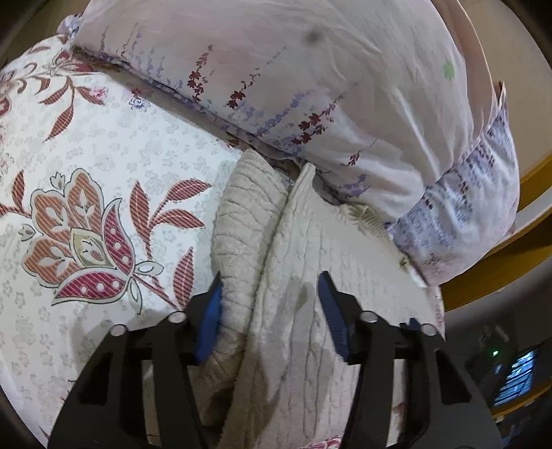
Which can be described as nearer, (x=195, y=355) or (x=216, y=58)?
(x=195, y=355)

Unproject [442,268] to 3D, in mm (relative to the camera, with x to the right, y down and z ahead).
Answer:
(417, 106, 399)

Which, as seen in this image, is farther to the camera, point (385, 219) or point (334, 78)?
point (385, 219)

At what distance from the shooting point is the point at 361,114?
152 mm

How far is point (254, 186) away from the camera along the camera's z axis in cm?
14.7

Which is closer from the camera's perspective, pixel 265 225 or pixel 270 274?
pixel 270 274

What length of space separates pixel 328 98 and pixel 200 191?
0.122m

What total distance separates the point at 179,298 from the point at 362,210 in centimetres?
21.7

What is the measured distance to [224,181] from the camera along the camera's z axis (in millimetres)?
164

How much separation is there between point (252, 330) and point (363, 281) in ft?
0.445

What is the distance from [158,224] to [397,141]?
21.9 cm

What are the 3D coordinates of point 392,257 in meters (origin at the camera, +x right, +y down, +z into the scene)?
(0.195, 0.052, 0.312)

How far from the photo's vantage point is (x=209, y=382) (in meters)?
0.081

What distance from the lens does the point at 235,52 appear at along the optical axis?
0.113 m

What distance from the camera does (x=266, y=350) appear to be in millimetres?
98

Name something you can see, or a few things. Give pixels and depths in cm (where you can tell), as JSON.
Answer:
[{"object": "lit screen", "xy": [518, 376]}, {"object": "thick roll", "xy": [242, 225], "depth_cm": 13.1}, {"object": "bedsheet", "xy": [86, 193]}]

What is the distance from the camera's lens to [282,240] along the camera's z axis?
0.137 m

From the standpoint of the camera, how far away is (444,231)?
0.319 metres
